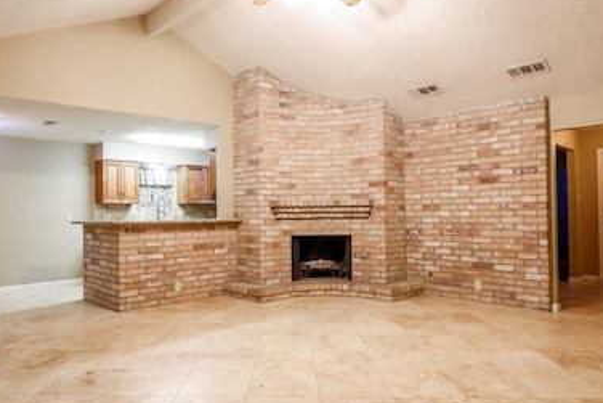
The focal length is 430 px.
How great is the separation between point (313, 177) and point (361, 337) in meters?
2.82

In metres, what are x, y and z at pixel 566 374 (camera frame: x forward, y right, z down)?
(3.18, 1.83, 1.21)

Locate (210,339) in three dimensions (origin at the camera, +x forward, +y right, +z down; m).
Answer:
(3.84, -0.83, 1.25)

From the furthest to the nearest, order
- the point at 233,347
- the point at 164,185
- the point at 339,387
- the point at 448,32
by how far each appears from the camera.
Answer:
the point at 164,185
the point at 448,32
the point at 233,347
the point at 339,387

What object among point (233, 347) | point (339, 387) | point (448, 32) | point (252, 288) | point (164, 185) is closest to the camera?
point (339, 387)

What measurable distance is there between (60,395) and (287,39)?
169 inches

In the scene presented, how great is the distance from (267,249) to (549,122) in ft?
12.3

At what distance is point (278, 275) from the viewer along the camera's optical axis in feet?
19.7

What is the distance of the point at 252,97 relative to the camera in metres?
5.95

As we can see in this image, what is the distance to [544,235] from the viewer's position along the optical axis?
5180mm

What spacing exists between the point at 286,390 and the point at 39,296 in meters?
4.82

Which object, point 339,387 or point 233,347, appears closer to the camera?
point 339,387

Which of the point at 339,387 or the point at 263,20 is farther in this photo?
the point at 263,20

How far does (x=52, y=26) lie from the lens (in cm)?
433

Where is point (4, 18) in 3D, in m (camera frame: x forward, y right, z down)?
(3.62, -2.65, -1.62)

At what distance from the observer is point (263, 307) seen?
202 inches

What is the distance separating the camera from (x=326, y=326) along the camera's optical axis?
14.1ft

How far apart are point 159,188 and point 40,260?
7.94 ft

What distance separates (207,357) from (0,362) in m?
1.62

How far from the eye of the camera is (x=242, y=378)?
296cm

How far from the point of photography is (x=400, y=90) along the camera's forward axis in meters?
5.72

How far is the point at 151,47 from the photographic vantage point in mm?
5345

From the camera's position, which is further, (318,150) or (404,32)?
(318,150)
